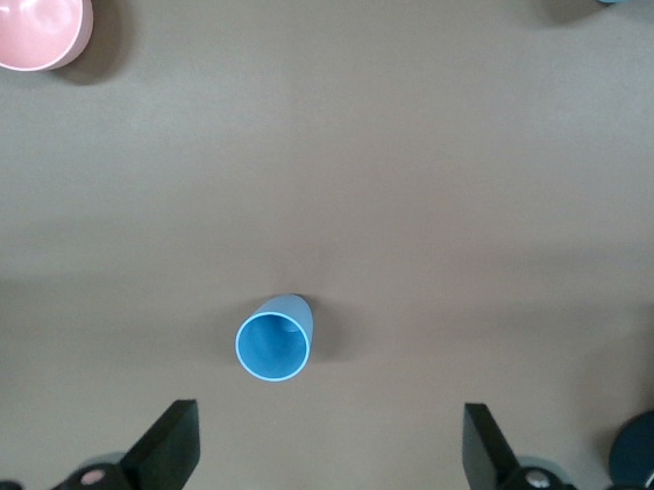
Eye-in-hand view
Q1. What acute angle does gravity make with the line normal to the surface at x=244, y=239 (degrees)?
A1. Approximately 0°

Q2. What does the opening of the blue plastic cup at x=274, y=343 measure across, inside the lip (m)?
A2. Approximately 0.071 m

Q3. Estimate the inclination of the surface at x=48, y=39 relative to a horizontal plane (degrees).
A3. Approximately 8°

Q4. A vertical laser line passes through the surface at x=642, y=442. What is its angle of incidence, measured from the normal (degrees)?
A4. Approximately 86°

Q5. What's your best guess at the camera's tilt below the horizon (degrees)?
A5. Approximately 78°

